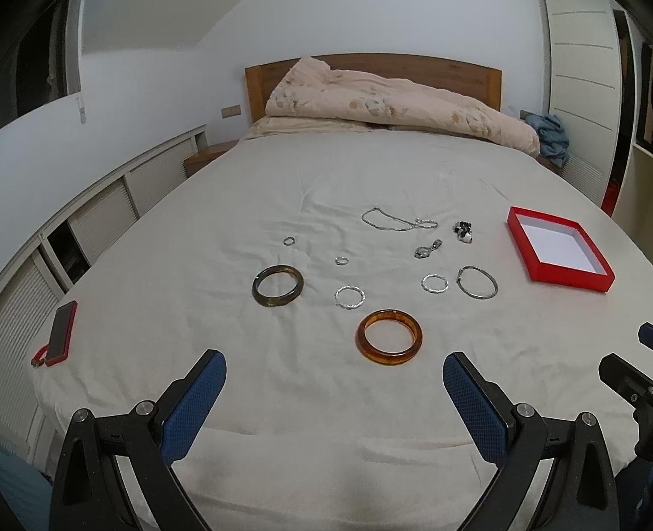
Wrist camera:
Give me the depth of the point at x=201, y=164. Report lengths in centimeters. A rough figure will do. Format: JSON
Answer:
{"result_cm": 163}
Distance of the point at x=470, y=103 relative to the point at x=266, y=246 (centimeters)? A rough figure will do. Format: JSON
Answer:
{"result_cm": 151}
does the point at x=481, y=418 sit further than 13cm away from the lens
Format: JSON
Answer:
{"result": false}
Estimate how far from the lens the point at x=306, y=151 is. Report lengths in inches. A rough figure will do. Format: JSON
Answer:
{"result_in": 39}
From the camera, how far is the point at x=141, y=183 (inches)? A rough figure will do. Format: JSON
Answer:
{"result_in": 49}
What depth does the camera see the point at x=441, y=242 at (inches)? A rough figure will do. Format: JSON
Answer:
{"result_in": 17}
